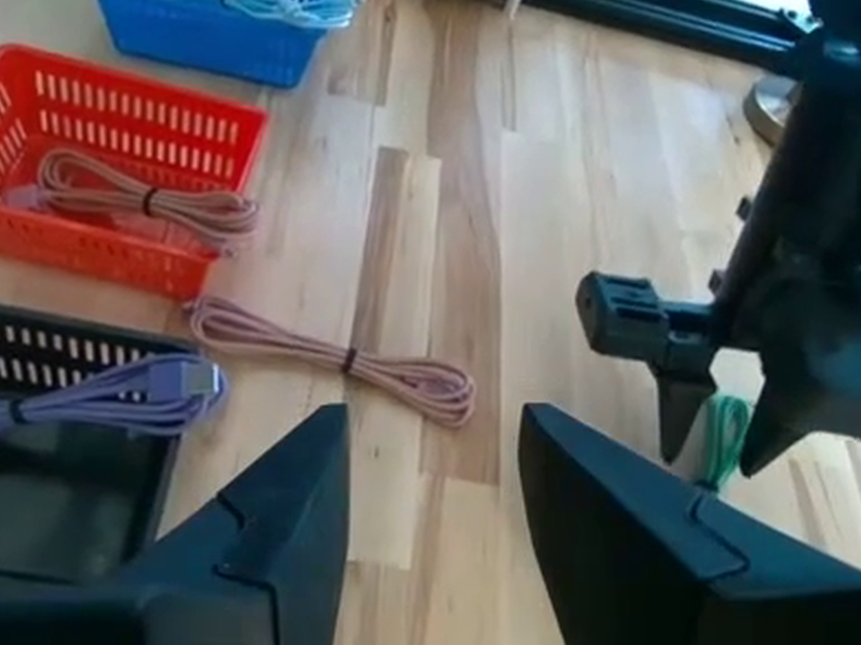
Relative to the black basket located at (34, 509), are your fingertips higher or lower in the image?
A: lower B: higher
B

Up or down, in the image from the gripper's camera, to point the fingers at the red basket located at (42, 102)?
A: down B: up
B

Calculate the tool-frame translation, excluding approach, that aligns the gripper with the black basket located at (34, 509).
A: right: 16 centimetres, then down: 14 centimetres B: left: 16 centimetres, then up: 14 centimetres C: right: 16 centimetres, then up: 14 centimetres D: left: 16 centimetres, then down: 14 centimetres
D

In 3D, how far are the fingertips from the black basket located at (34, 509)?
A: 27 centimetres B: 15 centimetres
A

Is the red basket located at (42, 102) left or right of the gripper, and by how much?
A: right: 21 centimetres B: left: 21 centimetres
B

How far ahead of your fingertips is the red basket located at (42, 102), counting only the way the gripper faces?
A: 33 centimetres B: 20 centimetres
A

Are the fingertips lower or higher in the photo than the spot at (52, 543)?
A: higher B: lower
A

